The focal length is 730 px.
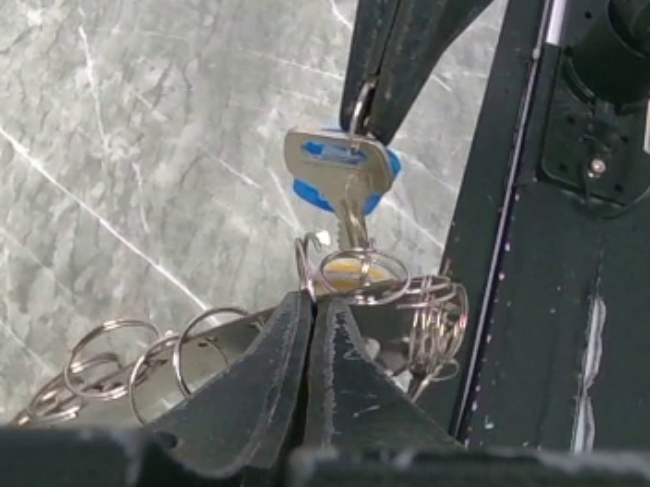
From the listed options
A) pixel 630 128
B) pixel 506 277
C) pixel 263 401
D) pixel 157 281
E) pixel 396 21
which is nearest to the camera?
pixel 263 401

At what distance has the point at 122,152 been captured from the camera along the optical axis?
43.4 cm

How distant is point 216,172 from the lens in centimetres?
43.8

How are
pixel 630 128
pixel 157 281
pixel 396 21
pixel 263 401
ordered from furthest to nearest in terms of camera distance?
pixel 630 128
pixel 157 281
pixel 396 21
pixel 263 401

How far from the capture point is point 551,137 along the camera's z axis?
1.572ft

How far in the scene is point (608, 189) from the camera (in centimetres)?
46.9

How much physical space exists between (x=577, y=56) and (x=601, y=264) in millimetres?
153

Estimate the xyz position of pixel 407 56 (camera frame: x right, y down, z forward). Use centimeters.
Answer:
(1.6, -3.7, 14.3)

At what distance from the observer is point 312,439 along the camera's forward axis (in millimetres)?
79

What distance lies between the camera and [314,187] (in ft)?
0.57

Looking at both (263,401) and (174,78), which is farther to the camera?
(174,78)

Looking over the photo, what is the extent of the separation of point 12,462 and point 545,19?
0.56m

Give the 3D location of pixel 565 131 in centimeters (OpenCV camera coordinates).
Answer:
(16.3, -7.6, 48.3)

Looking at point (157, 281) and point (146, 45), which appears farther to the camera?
point (146, 45)

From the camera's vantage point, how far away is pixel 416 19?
13.9cm

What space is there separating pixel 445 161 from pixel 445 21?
0.32 m

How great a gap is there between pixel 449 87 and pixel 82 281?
0.886ft

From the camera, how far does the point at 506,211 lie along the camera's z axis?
461mm

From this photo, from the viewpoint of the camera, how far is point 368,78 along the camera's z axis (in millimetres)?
148

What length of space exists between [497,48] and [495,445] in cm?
27.9

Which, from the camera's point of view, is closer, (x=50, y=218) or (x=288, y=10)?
(x=50, y=218)

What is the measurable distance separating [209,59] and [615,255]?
29.1 cm

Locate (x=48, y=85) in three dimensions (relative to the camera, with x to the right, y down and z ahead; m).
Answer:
(-0.168, -0.097, 0.443)
